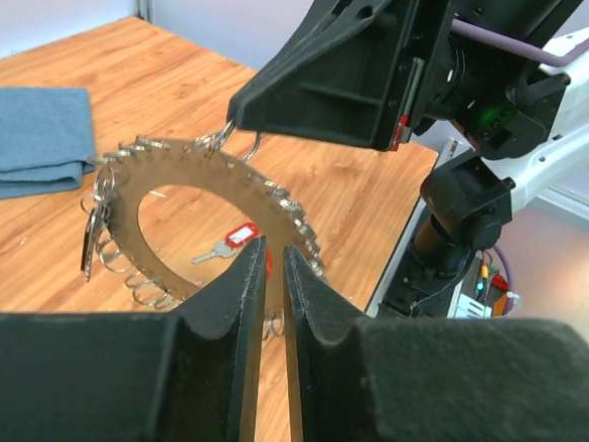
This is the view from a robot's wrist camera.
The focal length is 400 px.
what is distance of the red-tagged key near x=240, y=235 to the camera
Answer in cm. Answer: 47.8 cm
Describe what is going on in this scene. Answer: A black robot gripper reaches in from the upper right and holds a brown ring-shaped strip with metal loops along its edge over a wooden table. A key with a red part and a folded blue-grey cloth lie on the table, and the dark fingers of another gripper show at the bottom of the view.
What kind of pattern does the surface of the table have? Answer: The table has a light brown wood-grain pattern with streaks running across it.
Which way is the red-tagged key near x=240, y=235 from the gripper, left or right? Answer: left
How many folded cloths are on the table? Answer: There is one folded cloth on the table.
